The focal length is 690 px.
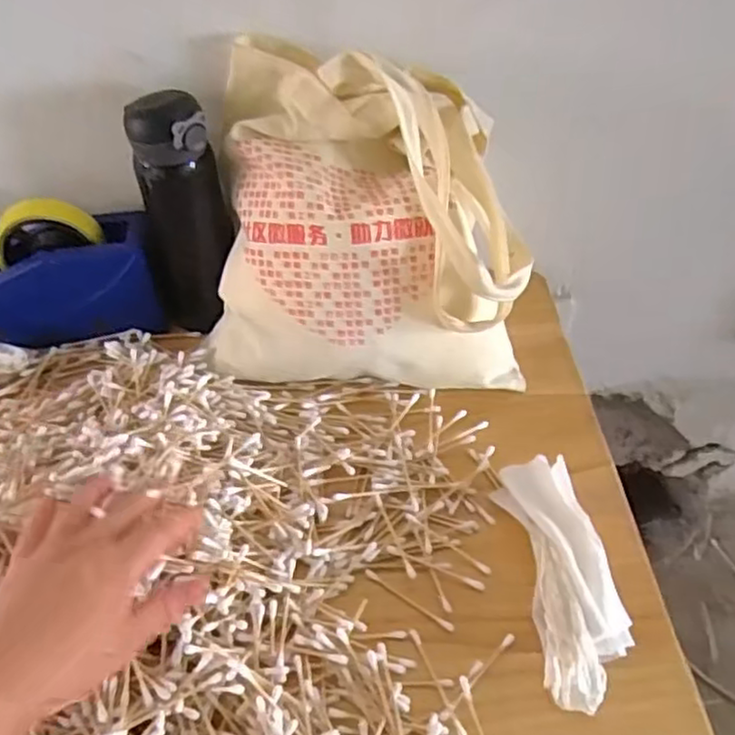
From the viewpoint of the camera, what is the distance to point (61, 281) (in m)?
0.583

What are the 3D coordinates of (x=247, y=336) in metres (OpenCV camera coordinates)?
(-0.101, -0.026, 0.582)

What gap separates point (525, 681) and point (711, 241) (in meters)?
0.618

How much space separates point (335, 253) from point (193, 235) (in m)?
0.141

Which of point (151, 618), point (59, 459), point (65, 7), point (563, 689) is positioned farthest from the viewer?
point (65, 7)

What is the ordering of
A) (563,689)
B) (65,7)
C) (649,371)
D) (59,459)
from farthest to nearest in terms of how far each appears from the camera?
(649,371)
(65,7)
(59,459)
(563,689)

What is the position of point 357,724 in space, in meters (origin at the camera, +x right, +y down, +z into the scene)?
(-0.006, 0.217, 0.420)

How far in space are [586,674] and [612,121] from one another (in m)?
0.677

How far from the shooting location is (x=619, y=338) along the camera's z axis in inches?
34.17

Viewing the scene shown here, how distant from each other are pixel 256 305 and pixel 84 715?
31.4 cm

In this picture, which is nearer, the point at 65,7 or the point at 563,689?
the point at 563,689

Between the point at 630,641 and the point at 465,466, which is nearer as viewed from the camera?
the point at 630,641

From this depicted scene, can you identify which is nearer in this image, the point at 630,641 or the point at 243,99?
the point at 630,641

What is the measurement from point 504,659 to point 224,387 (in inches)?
11.96

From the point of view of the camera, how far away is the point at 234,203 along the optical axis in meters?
0.578

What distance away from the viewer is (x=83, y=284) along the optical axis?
586 millimetres

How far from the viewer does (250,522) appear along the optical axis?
0.494m

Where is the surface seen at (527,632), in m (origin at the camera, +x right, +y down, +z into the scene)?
(0.107, 0.177, 0.463)

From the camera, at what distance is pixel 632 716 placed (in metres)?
0.422

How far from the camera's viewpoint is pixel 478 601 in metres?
0.478

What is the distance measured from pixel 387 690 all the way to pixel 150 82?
1.618 feet

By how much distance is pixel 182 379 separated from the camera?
1.877 feet

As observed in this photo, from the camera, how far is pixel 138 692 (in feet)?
1.349
